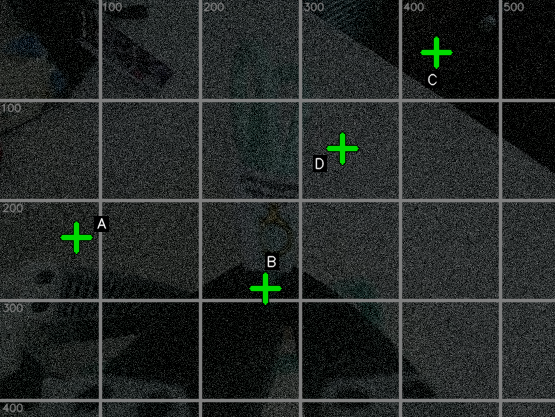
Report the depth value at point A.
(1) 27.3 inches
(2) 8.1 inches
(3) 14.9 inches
3
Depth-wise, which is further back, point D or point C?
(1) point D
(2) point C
2
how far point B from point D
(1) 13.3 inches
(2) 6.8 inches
1
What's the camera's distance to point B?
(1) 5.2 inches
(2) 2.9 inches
1
